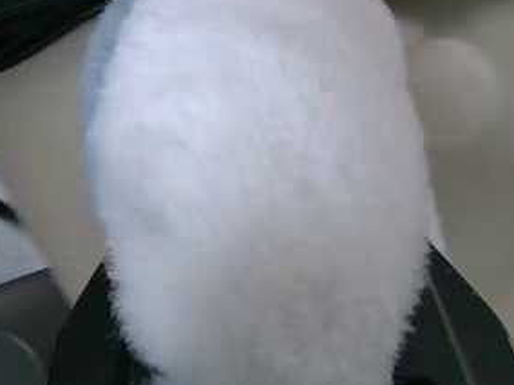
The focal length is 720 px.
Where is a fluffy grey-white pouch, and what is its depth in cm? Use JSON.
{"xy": [256, 196], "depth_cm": 5.9}
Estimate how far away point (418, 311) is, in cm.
6.5
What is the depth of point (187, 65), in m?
0.062
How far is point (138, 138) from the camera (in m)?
0.061
